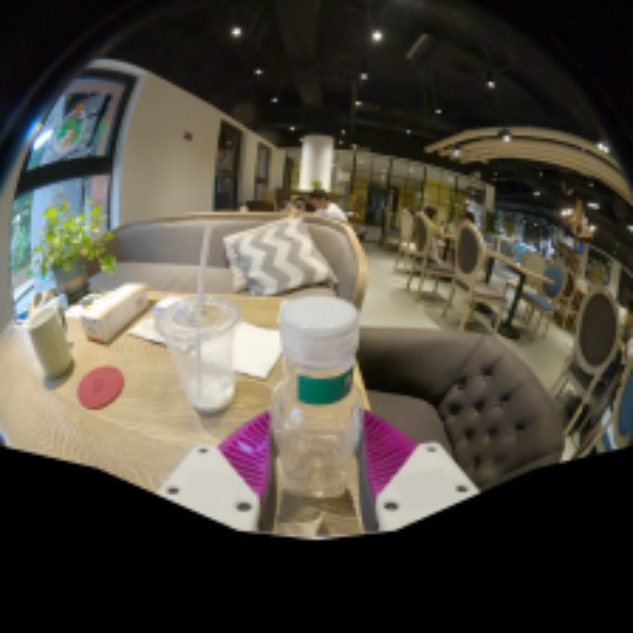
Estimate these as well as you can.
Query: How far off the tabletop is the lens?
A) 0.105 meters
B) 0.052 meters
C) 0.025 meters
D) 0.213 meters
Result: D
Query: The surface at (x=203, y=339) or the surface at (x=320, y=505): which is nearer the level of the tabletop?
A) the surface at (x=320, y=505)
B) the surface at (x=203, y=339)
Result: A
